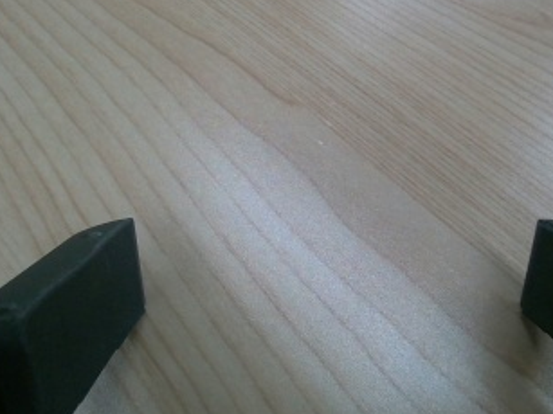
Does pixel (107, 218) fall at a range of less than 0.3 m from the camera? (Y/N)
Y
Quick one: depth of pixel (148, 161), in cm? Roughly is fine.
About 12 cm.
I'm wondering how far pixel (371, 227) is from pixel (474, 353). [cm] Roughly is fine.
4 cm or so.
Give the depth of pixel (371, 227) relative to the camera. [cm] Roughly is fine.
Looks like 10 cm.
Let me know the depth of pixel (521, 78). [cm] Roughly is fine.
Estimated at 13 cm.
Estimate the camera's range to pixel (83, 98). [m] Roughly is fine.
I'd estimate 0.13 m.
